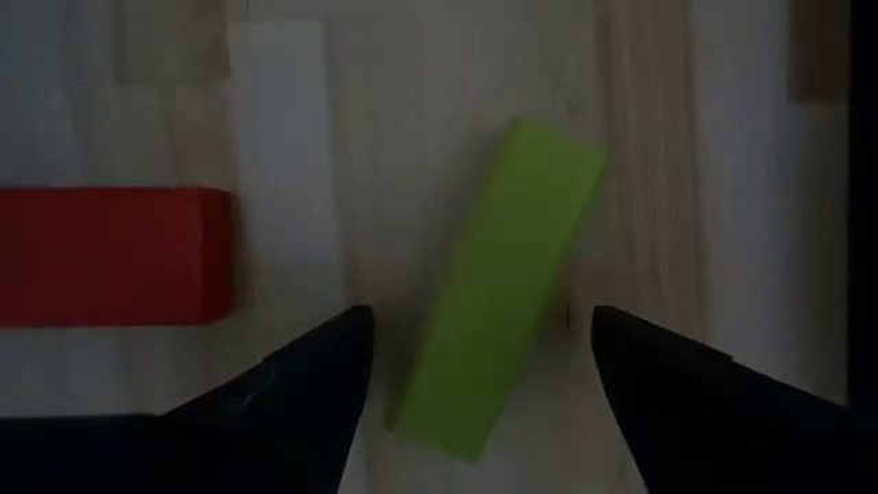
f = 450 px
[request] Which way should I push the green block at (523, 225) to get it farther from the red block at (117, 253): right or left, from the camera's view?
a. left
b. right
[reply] b. right
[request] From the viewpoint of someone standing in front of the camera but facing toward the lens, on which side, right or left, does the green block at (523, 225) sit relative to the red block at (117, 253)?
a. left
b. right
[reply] a. left
